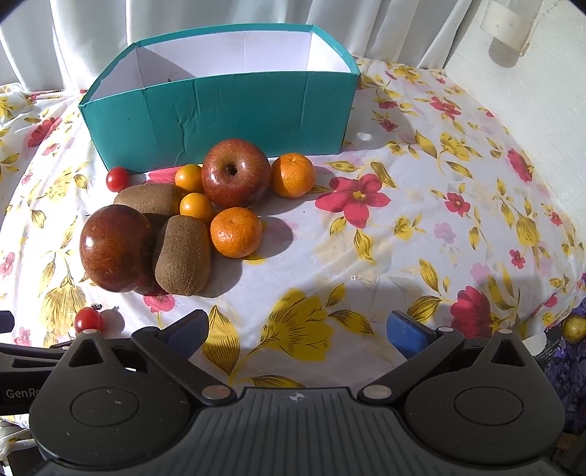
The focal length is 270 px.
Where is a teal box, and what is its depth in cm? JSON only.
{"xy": [277, 86], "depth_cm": 22.1}
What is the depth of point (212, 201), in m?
0.24
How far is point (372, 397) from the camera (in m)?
0.05
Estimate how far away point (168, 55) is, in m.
0.31
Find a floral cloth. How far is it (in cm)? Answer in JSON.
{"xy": [432, 219], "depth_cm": 28.2}
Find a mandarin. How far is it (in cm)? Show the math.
Location: (234, 230)
Endpoints: (210, 232), (262, 232)
Size in pixels = 262 - 210 = 52 px
True size ≈ 4.3 cm
Depth = focal length · true size / size in pixels = 270 · 4.3 / 52 = 22.3 cm
